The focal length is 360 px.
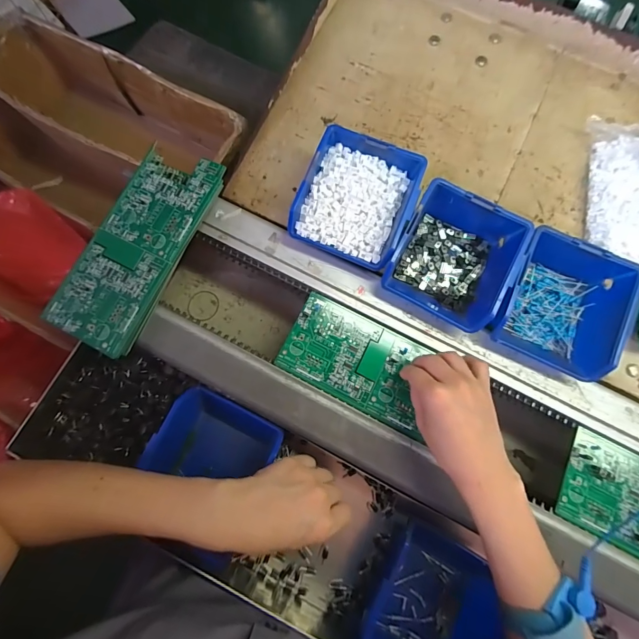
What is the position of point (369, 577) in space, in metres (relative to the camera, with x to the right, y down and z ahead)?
(0.052, 0.276, 0.417)

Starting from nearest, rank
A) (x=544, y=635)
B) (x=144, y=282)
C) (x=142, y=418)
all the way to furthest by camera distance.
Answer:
1. (x=544, y=635)
2. (x=144, y=282)
3. (x=142, y=418)

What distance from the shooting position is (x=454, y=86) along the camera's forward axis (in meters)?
0.46

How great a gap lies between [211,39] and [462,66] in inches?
46.65

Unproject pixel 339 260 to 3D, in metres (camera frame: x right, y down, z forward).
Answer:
(0.022, -0.070, 0.415)

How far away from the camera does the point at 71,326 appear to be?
1.196ft

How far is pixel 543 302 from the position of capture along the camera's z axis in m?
0.43

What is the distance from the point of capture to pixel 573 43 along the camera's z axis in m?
0.46

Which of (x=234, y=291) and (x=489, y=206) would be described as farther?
(x=234, y=291)

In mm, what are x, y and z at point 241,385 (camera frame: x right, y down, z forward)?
(-84, 68, 389)

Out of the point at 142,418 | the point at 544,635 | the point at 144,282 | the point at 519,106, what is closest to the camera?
the point at 544,635

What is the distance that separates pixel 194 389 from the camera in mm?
397

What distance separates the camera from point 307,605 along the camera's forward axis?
0.41 m

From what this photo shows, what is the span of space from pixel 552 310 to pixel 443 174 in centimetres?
20.6

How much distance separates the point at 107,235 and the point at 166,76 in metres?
0.41

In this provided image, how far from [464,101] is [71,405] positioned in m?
0.61

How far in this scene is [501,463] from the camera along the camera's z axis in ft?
1.03

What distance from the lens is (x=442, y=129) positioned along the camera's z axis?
1.497ft

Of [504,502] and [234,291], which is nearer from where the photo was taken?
[504,502]

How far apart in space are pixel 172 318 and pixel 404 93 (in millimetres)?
406

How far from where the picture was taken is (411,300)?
0.42 meters

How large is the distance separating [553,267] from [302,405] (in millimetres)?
335
